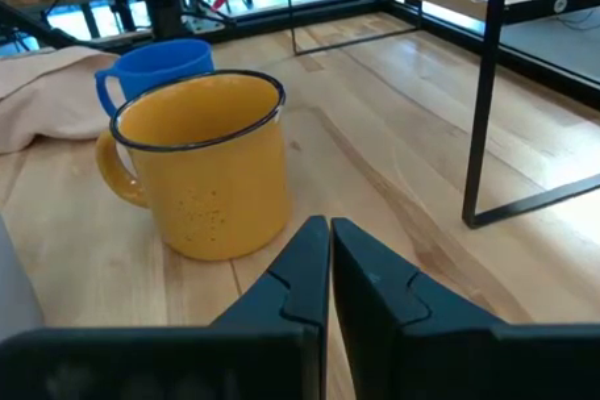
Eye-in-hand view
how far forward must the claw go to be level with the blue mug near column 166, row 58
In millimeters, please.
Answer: The blue mug near column 166, row 58: 307 millimeters.
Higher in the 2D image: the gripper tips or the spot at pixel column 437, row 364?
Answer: In the 2D image, the gripper tips appear higher than the spot at pixel column 437, row 364.
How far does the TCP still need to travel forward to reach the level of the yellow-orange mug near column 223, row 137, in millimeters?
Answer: Estimated 134 millimeters.
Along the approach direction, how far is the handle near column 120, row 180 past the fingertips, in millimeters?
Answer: 180 millimeters more.
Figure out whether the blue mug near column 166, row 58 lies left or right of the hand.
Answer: Left, judging by the image.
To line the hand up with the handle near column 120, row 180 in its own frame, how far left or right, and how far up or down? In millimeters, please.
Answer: The gripper should go 136 millimeters to the left and 60 millimeters down.
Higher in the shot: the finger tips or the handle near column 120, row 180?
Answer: In the shot, the handle near column 120, row 180 appears higher than the finger tips.
